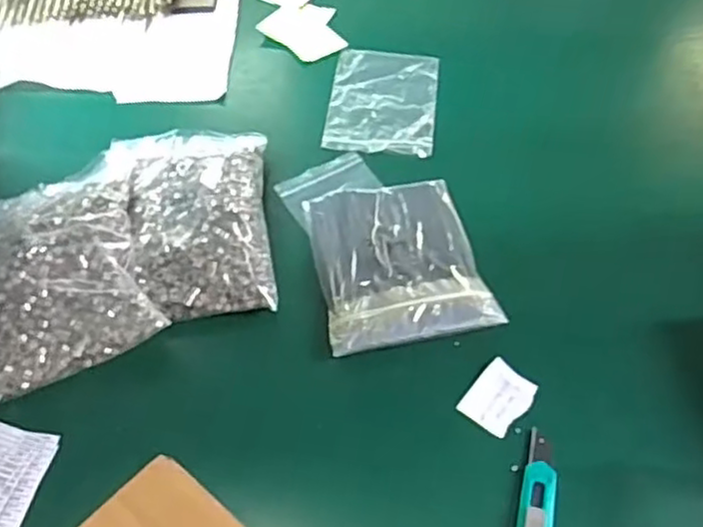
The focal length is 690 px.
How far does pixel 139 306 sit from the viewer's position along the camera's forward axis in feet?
1.938

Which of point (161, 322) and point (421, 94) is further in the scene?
point (421, 94)

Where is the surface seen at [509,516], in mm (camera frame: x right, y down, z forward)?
(121, 193, 517)

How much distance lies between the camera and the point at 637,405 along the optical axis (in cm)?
58.0

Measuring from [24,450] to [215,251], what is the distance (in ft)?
0.713

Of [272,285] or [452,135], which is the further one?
[452,135]

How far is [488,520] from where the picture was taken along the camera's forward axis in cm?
52.2

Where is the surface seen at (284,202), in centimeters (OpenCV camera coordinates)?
(-6.8, -6.2, 70.8)

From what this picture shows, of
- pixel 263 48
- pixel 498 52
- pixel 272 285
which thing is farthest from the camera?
pixel 498 52

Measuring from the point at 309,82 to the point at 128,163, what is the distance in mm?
256

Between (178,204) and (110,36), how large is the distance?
1.184 feet

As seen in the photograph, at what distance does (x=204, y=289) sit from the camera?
24.21 inches

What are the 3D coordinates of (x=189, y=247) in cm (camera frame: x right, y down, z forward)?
(-14.5, -1.5, 63.0)

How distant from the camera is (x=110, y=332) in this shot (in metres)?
0.581

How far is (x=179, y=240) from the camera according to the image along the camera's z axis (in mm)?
634

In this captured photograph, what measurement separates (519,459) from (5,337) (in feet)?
1.391

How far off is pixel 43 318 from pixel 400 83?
487 millimetres

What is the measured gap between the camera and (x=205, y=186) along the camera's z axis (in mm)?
669

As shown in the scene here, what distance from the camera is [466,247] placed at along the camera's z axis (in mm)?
662

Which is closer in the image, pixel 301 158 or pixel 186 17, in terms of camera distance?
pixel 301 158

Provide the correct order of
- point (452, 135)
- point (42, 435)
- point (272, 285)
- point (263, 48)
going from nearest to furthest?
point (42, 435) < point (272, 285) < point (452, 135) < point (263, 48)

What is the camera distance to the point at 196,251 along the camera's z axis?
0.628m

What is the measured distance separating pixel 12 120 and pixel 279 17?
0.352m
